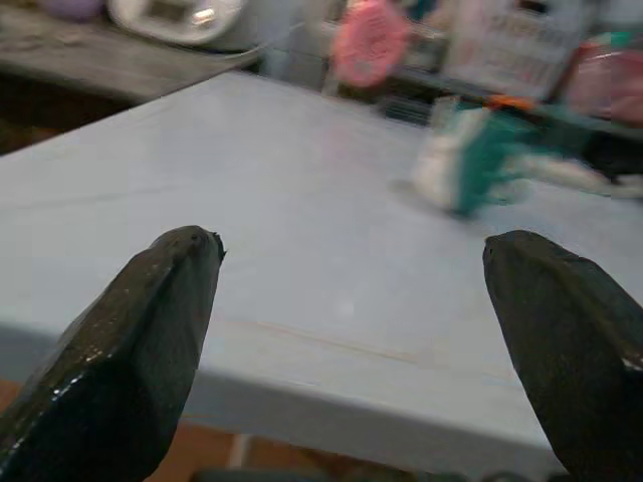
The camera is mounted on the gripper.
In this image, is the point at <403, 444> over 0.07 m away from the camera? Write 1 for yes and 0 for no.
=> 1
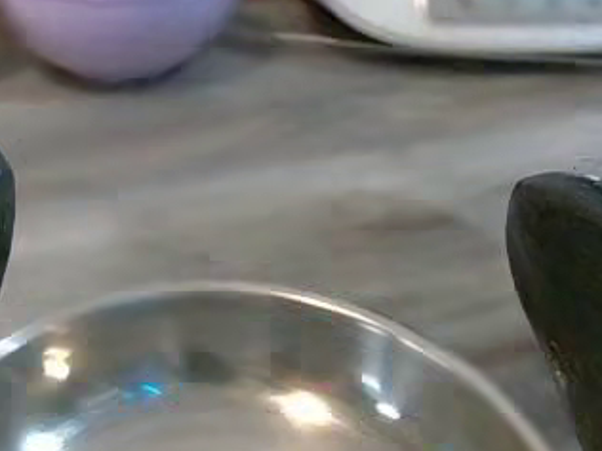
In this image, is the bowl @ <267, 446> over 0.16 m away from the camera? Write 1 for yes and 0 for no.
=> 1
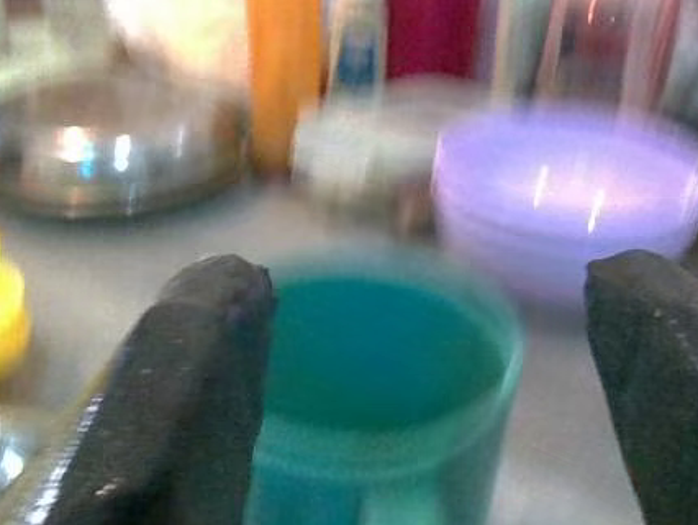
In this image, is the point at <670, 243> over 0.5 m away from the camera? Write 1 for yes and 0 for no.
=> 0
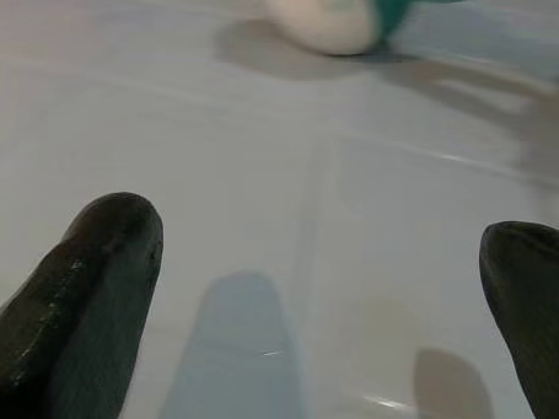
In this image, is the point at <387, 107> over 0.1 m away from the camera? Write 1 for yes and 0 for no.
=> 1
